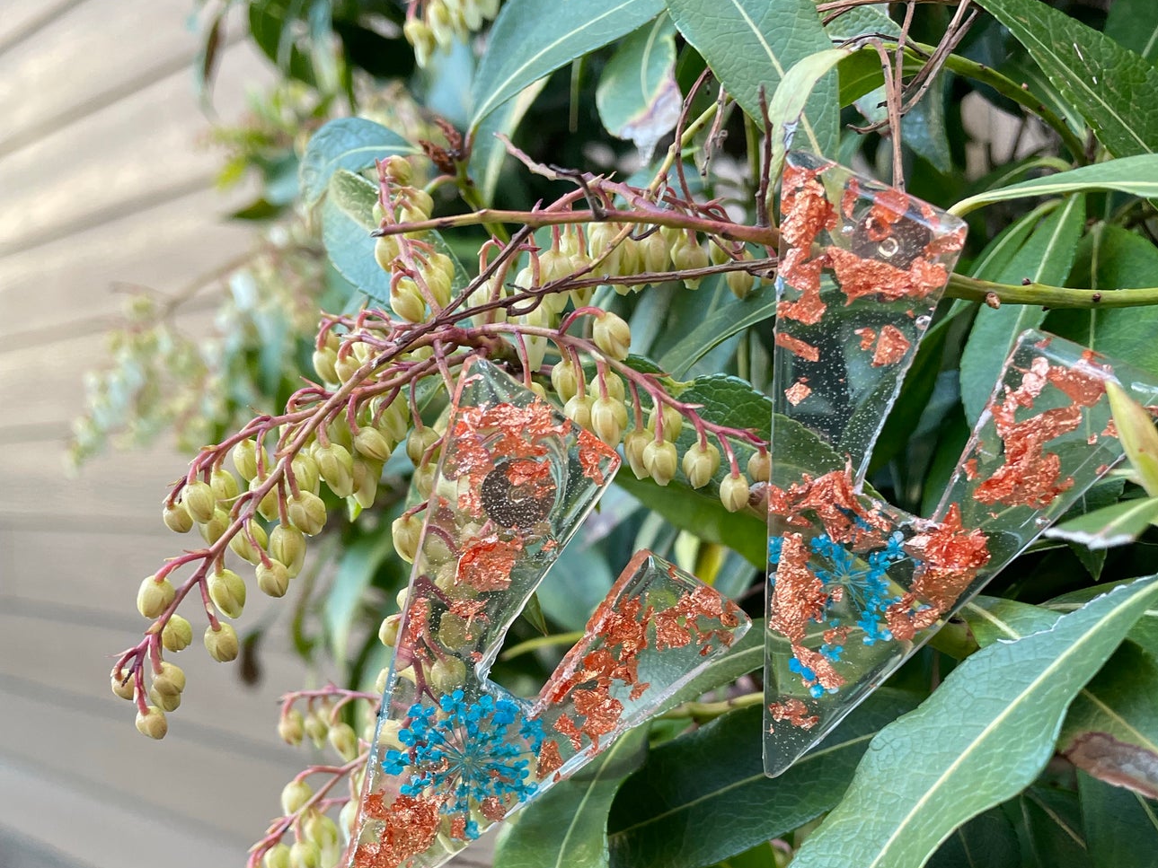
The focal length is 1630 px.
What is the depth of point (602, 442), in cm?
16.5
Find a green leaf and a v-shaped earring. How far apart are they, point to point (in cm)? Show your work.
Green leaf: at (923, 809), depth ≈ 14.5 cm
V-shaped earring: at (836, 425), depth ≈ 16.5 cm
Offset across the image ≈ 3.7 cm
Depth offset = 16.5 - 14.5 = 2.0 cm
Total distance = sqrt(offset across the image^2 + depth offset^2) = sqrt(3.7^2 + 2.0^2) = 4.2 cm
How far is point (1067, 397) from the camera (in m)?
0.16
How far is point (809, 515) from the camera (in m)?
0.17
